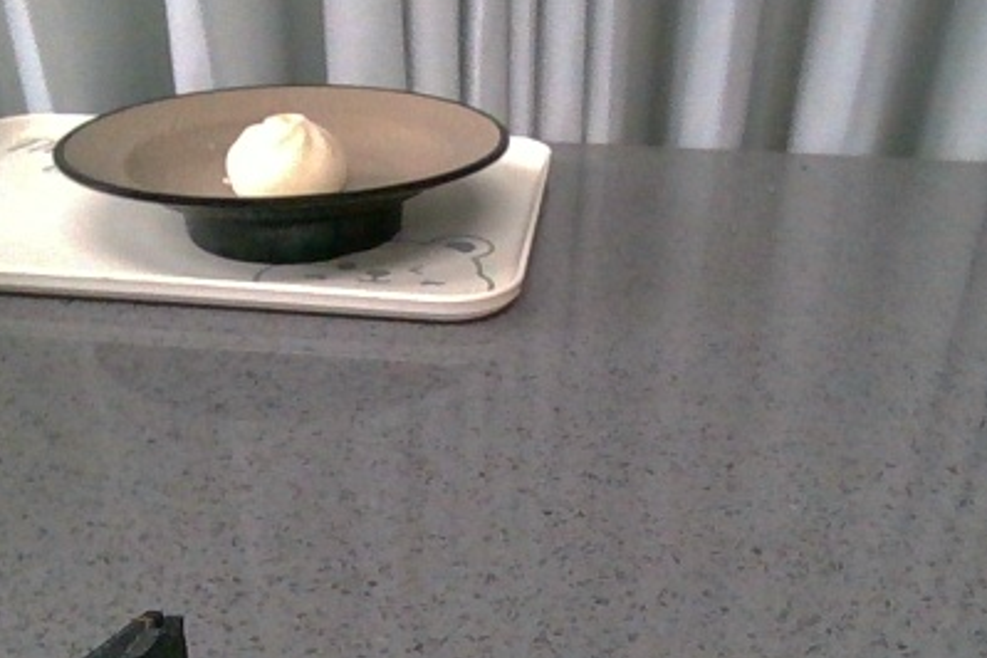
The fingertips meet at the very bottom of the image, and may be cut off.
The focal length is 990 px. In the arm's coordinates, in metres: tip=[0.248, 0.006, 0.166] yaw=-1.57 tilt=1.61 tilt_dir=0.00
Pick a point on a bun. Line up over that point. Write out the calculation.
Bun: pixel (285, 154)
Where the gripper would land: below the picture
Error right in the picture ≈ -0.107 m
Error up in the picture ≈ 0.393 m
Picture right, in the arm's axes = (cos(yaw), sin(yaw)) = (cos(-1.57), sin(-1.57)) = (0.001, -1.000)
Picture up, in the arm's axes = (-sin(yaw), cos(yaw)) = (1.000, 0.001)
Move = error right × picture right + error up × picture up = -0.107 × (0.001, -1.000) + 0.393 × (1.000, 0.001) = (0.393, 0.107) m
Goal = tip + move = (0.248, 0.006) + (0.393, 0.107) = (0.641, 0.113) m
Distance to move = √(0.393² + 0.107²) = 0.407 m
Lined up before moving (within 0.02 m)? 0.407 ≥ 0.02, so no
